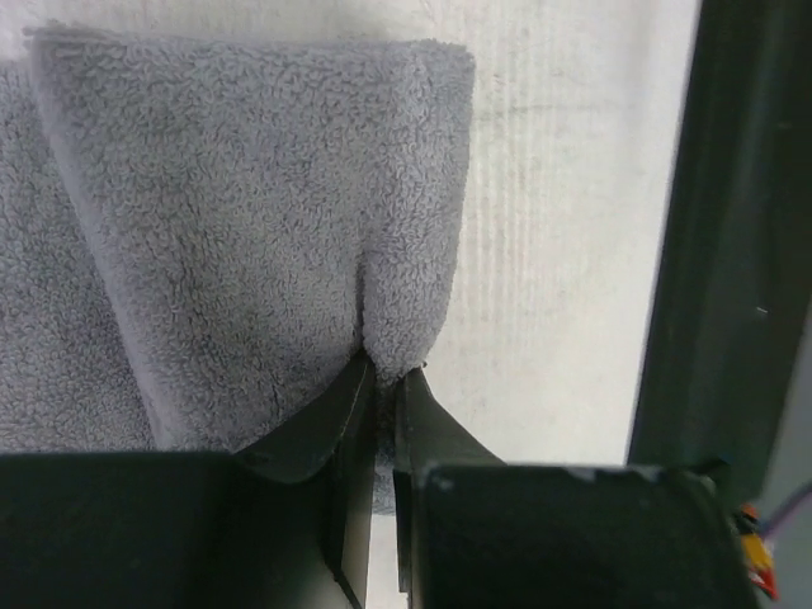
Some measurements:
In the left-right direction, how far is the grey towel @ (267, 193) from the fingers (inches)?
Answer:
Lining my fingers up with the grey towel @ (267, 193) takes a sideways move of 1.0 in left.
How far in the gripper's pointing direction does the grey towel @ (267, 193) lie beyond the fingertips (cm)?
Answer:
Along the tool axis, the grey towel @ (267, 193) sits beyond the tool tip by 0.8 cm.
